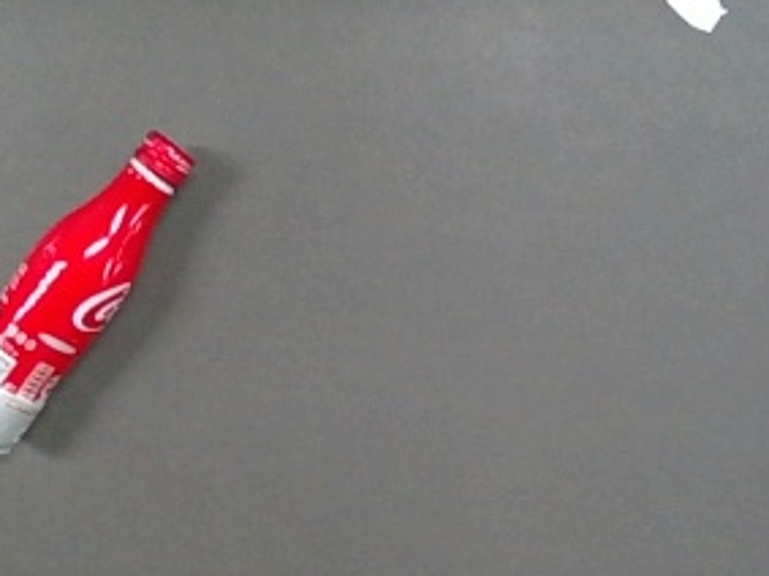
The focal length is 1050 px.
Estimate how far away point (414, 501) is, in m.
0.584
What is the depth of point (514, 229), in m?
0.567
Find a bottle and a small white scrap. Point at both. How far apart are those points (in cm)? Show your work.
Bottle: pixel (72, 281), depth ≈ 51.3 cm
Small white scrap: pixel (699, 9), depth ≈ 55.3 cm
Gap across the image ≈ 35.5 cm
Depth gap = 55.3 - 51.3 = 4.0 cm
Total distance = √(gap across the image² + depth gap²) = √(35.5² + 4.0²) = 35.7 cm
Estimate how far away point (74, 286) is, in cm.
51.4
